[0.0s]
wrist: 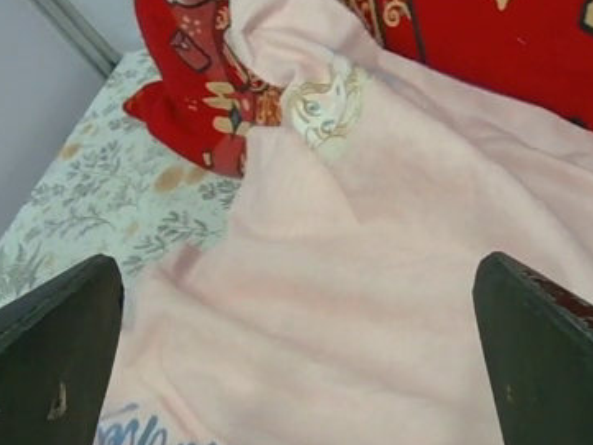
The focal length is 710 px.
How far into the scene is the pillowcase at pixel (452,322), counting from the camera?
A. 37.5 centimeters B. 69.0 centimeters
A.

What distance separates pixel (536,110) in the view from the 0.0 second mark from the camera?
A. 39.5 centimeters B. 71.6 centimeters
A.

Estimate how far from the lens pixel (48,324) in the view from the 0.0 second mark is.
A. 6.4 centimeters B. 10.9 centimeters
B.

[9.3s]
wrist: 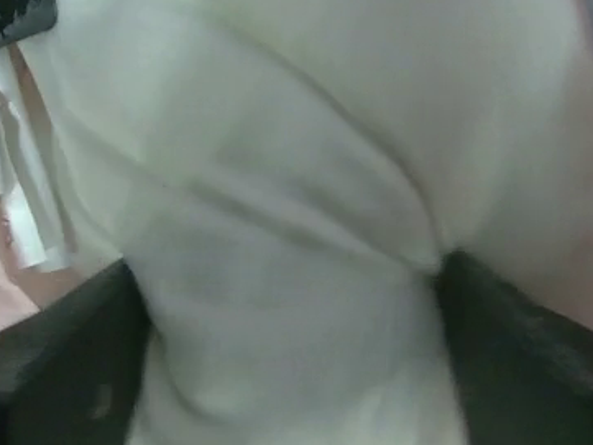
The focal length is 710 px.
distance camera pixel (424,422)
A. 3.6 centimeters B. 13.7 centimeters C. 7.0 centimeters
B.

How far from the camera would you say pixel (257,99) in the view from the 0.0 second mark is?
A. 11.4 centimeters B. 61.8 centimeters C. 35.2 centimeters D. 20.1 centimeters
B.

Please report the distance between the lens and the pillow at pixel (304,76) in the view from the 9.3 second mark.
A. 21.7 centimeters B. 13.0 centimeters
B.

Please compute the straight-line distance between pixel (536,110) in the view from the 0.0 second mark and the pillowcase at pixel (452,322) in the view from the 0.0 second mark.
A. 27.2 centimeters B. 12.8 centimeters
B.

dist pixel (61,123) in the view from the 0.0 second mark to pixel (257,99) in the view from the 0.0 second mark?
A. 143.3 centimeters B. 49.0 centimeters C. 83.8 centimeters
B.

